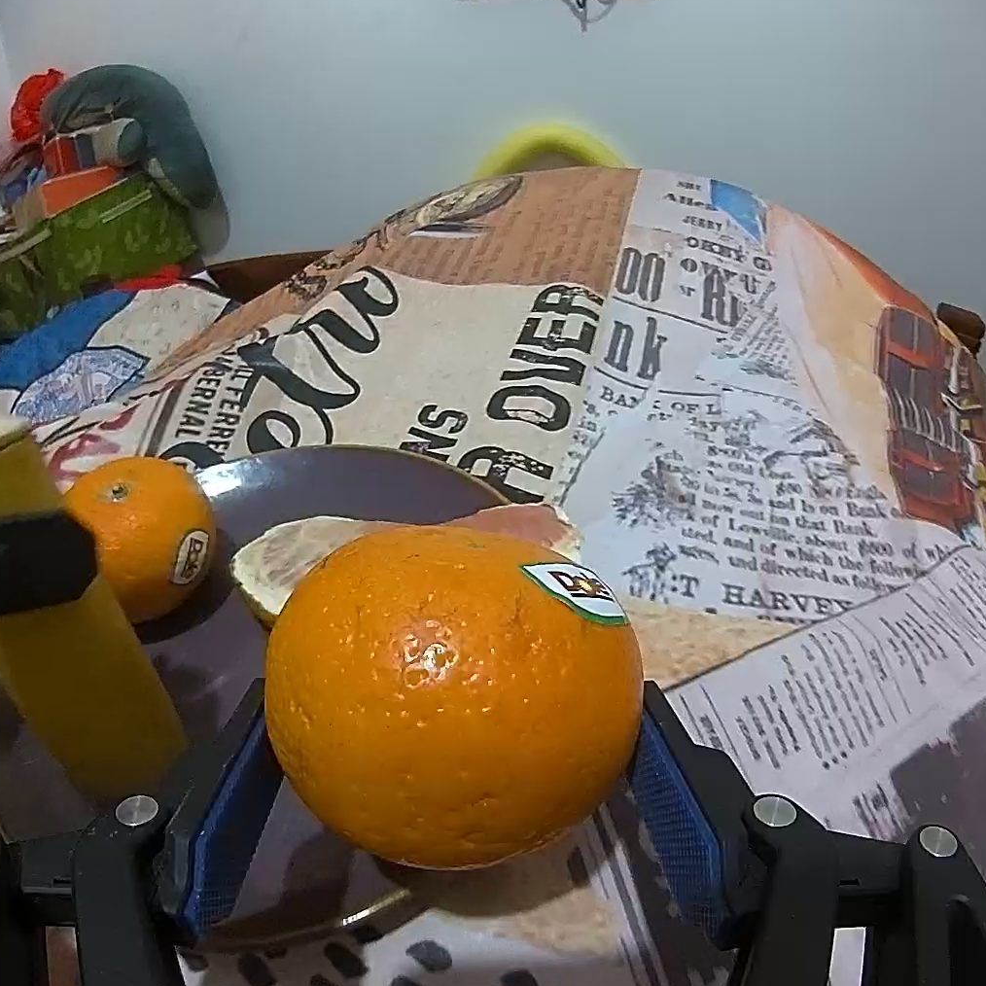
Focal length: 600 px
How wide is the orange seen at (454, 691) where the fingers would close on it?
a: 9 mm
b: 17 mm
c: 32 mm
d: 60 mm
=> d: 60 mm
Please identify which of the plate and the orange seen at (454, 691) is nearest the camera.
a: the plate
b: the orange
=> b: the orange
